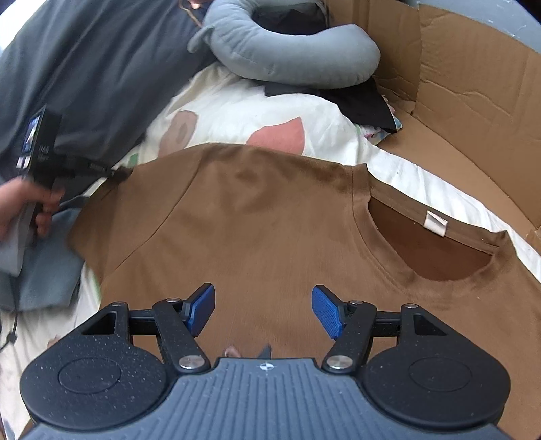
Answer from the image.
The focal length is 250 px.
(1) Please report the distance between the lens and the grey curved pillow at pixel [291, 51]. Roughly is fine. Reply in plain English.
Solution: 27 cm or so.
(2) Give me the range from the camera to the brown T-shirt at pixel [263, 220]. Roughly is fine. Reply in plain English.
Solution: It's 27 cm away.
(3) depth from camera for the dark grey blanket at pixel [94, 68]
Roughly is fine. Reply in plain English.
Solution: 28 cm, roughly.
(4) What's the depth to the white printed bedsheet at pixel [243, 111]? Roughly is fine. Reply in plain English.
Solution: 31 cm or so.
